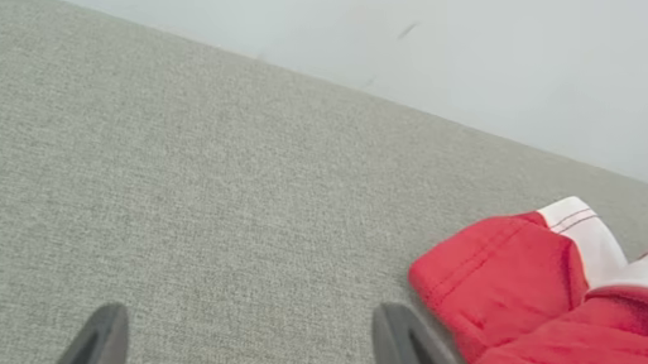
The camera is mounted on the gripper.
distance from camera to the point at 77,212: 8.3 in
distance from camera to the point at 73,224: 8.1 in
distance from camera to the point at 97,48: 12.6 in
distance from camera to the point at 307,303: 8.6 in
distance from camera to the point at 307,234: 9.9 in
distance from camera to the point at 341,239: 10.1 in
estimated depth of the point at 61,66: 11.3 in
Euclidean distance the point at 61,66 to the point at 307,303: 6.7 in
